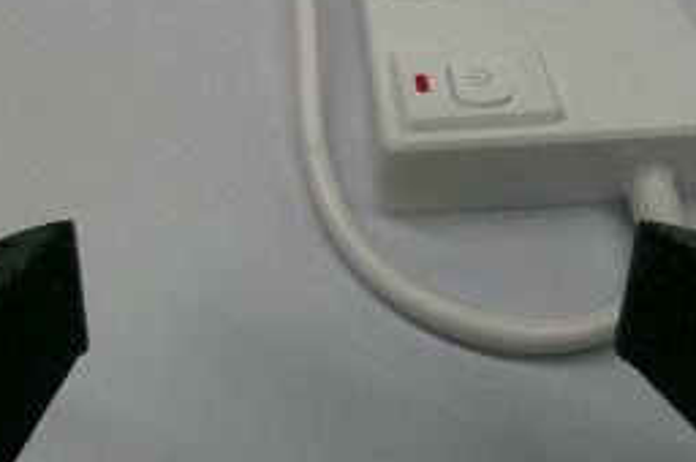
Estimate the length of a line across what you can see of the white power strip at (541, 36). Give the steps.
True span ≈ 8.7 cm
Opposite edges: (365, 46), (694, 29)
Apparent span = sqrt((694 - 365)^2 + (46 - 29)^2) = 329 px
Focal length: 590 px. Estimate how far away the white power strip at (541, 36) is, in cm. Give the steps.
Depth = focal length * true span / apparent span = 590 * 8.7 / 329 = 15.6 cm
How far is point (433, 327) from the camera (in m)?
0.14
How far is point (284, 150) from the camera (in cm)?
17.3
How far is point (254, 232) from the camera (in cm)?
15.6
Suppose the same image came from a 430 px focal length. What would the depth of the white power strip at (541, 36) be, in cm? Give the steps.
Depth = focal length * true span / apparent span = 430 * 8.7 / 329 = 11.4 cm
